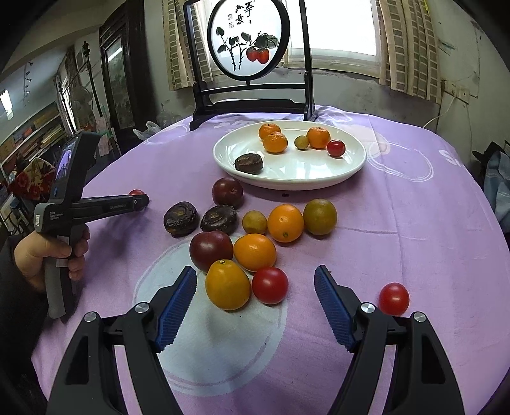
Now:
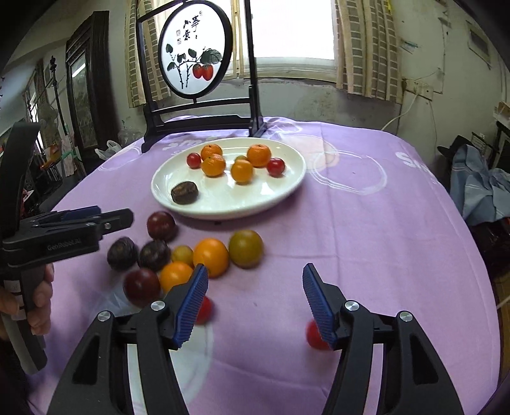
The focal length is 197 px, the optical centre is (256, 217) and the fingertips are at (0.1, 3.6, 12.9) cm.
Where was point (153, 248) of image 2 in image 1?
[222, 212]
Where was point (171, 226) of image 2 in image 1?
[240, 192]
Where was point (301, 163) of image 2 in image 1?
[360, 147]
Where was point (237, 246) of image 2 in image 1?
[313, 214]
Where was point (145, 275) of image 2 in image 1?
[218, 237]
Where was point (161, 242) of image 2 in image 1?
[229, 207]
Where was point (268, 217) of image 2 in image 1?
[333, 193]
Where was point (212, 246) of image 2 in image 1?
[289, 211]
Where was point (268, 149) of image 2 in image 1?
[327, 132]
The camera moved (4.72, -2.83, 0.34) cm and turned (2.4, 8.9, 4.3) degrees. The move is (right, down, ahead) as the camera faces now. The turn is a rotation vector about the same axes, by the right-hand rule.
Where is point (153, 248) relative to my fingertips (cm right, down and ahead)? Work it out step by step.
Same point in image 1: (222, 212)
Lens distortion: too large to triangulate
Depth: about 20.2 cm
Right of the camera: about -11.7 cm
Down from the camera: about 3.6 cm
Offset = (right, down, depth) - fingertips = (-11.7, 3.6, 20.2) - (0.1, 3.6, 12.9) = (-11.8, 0.0, 7.3) cm
Would the fingertips close on that exact spot? no
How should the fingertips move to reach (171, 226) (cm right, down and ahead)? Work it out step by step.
Same point in image 1: (240, 192)
Lens distortion: too large to triangulate
Depth: about 22.8 cm
Right of the camera: about -10.5 cm
Down from the camera: about 1.1 cm
Offset = (right, down, depth) - fingertips = (-10.5, 1.1, 22.8) - (0.1, 3.6, 12.9) = (-10.6, -2.5, 9.9) cm
Would the fingertips close on that exact spot? no
